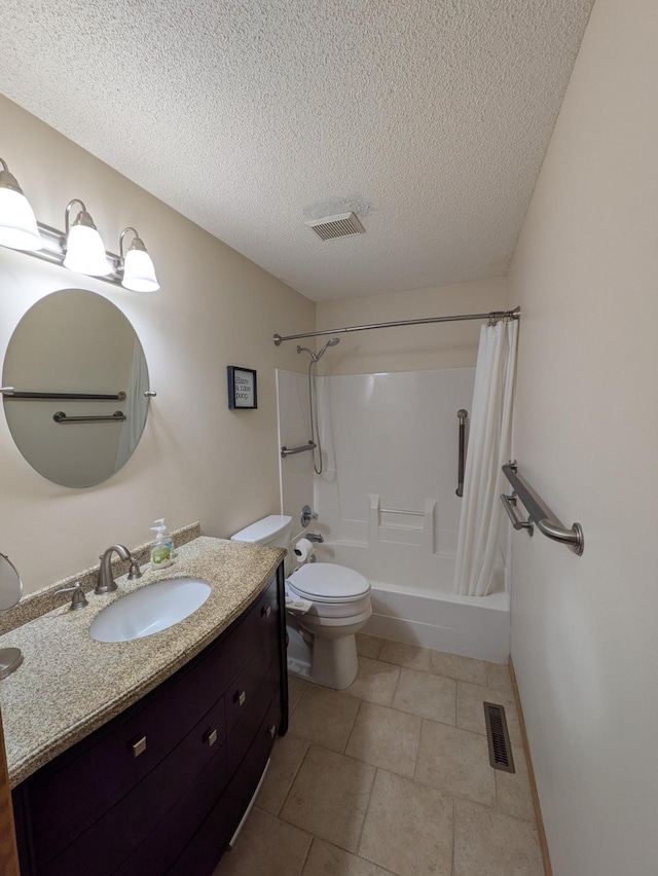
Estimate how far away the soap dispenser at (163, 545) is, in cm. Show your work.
Opposite edges: (162, 520), (162, 569)
Real size ~ 18.1 cm
Size in the image = 569 - 520 = 49 px
Focal length ~ 340 px
Depth = focal length * real size / size in the image = 340 * 18.1 / 49 = 125.6 cm
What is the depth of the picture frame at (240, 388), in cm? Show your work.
Opposite edges: (242, 367), (242, 410)
Real size ~ 22.8 cm
Size in the image = 410 - 367 = 43 px
Depth = focal length * real size / size in the image = 340 * 22.8 / 43 = 180.3 cm
